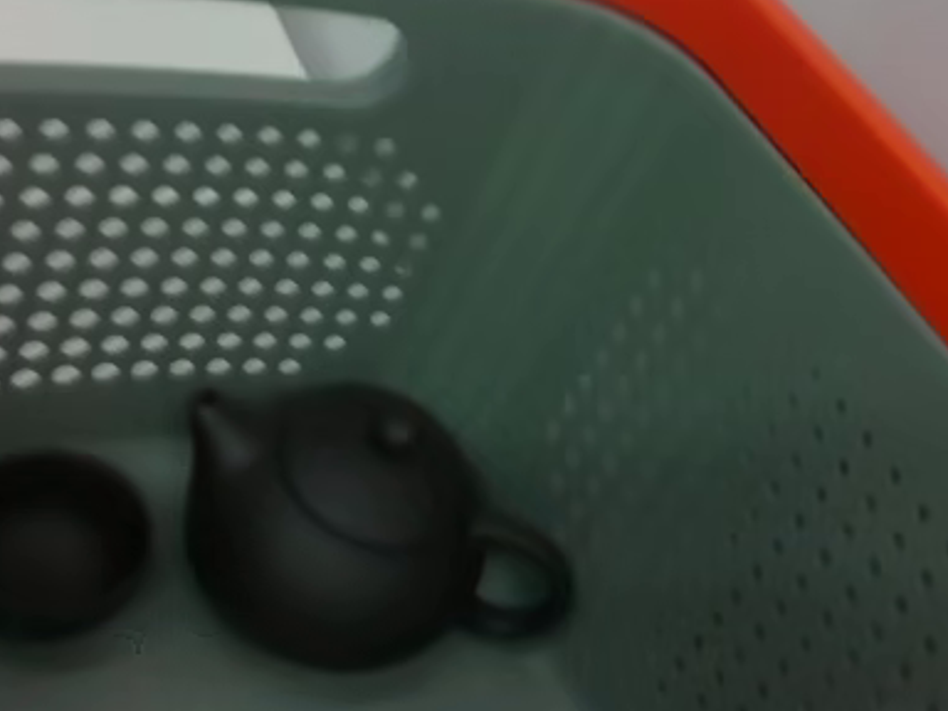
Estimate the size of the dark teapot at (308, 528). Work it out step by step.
Actual size ≈ 7.9 cm
Endpoints: (189, 537), (497, 515)
Size in the image = √((497 - 189)² + (537 - 515)²) = 309 px
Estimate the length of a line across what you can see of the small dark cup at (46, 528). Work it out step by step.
Actual size ≈ 4.5 cm
Endpoints: (46, 453), (46, 638)
Size in the image = 638 - 453 = 185 px
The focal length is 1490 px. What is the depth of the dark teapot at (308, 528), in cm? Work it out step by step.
Distance from the camera = focal length · actual size / size in the image = 1490 · 7.9 / 309 = 38.1 cm
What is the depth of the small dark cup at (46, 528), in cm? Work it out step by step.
Distance from the camera = focal length · actual size / size in the image = 1490 · 4.5 / 185 = 36.2 cm
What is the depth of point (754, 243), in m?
0.364
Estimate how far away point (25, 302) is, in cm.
35.5
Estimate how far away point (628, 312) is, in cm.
40.1
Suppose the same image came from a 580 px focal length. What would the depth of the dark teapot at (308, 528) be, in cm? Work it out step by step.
Distance from the camera = focal length · actual size / size in the image = 580 · 7.9 / 309 = 14.8 cm
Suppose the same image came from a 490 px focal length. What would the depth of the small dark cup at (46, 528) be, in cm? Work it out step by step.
Distance from the camera = focal length · actual size / size in the image = 490 · 4.5 / 185 = 11.9 cm
